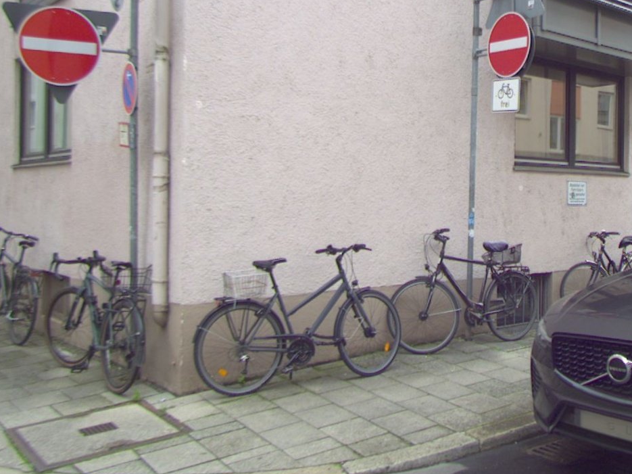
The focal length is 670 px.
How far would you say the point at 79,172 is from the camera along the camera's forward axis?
7.37 meters

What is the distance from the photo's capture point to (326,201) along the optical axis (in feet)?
20.1

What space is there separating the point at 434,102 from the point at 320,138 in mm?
1413

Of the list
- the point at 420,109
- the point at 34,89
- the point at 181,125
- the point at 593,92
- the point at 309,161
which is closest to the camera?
the point at 181,125

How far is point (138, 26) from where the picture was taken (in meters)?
6.12

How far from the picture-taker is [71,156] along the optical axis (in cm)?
750

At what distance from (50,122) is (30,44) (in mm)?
2865

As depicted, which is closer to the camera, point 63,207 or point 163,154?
point 163,154

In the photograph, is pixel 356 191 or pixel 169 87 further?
pixel 356 191

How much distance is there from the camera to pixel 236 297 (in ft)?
18.0

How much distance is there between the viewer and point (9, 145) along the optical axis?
934 centimetres

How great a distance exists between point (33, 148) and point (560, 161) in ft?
22.3

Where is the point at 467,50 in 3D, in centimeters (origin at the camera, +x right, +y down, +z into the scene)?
(160, -191, 689)

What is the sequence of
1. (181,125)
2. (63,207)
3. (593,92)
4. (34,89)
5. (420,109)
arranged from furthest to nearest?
(34,89), (593,92), (63,207), (420,109), (181,125)

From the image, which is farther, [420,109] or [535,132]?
[535,132]

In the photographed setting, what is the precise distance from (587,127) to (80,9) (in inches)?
247

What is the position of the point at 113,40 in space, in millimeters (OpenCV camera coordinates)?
(-1793, -1708, 6318)

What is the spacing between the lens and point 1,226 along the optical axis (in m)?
8.45

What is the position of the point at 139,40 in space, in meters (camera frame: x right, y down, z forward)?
(-1.50, -1.65, 6.02)

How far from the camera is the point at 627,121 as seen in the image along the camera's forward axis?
849cm

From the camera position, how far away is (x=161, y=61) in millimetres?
5508

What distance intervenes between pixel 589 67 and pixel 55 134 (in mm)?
6574

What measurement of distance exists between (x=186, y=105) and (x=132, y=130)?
55 centimetres
